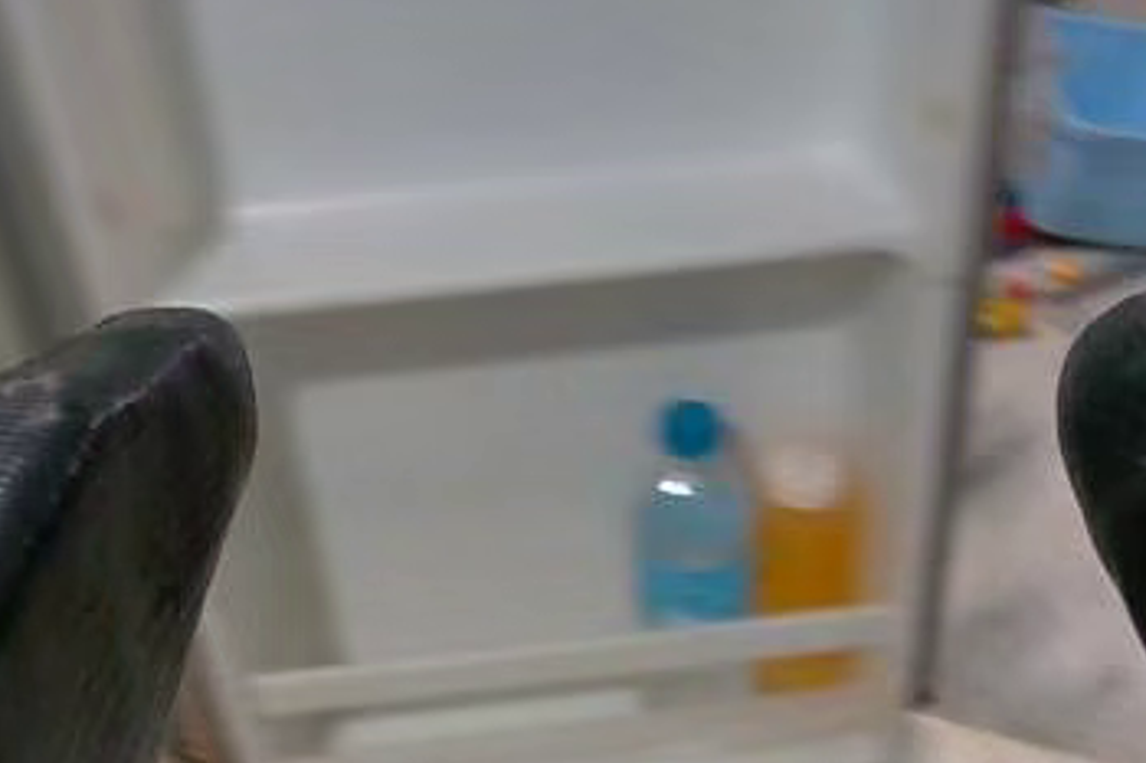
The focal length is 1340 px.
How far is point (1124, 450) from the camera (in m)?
0.091
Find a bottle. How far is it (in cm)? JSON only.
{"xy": [699, 509], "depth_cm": 65.3}
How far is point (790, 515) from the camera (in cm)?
66.5
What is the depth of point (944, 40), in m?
0.518
